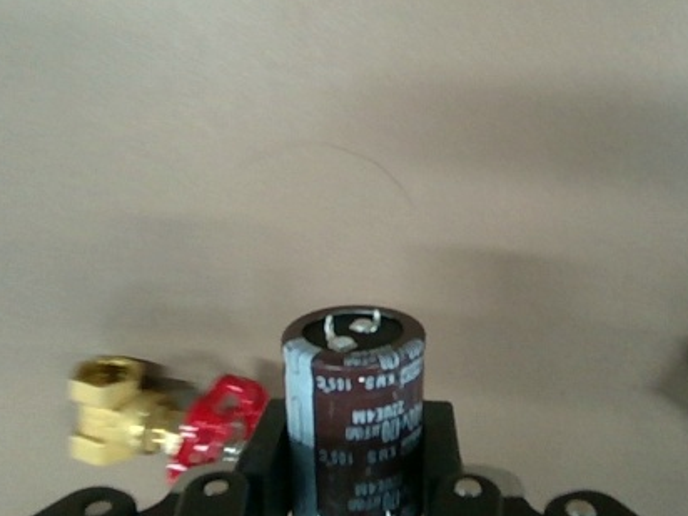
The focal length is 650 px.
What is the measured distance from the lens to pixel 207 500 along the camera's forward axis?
11.9cm

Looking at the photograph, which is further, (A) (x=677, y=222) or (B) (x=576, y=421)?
(B) (x=576, y=421)

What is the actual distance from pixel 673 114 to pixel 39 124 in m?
0.23

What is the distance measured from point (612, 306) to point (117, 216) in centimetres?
19.0

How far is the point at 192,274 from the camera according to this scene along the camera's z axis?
256mm

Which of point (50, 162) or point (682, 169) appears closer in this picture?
point (682, 169)

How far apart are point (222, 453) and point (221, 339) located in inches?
1.89

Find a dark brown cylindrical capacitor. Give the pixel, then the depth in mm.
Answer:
(354,435), 132 mm

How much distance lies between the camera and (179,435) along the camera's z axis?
247mm

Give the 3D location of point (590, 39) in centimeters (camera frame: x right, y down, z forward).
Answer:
(8.5, -7.5, 21.1)

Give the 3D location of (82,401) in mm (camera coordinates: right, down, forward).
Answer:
(-96, 53, 252)

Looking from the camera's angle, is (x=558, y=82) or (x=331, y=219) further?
(x=331, y=219)

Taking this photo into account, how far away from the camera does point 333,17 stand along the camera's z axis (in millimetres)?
222

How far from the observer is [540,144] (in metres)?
0.22

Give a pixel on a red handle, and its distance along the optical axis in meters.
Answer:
(219, 421), 0.228 meters

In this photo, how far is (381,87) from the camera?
22.6 centimetres

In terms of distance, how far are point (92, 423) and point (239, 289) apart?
73 mm

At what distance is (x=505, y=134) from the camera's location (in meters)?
0.23

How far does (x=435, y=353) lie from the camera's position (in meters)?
0.25
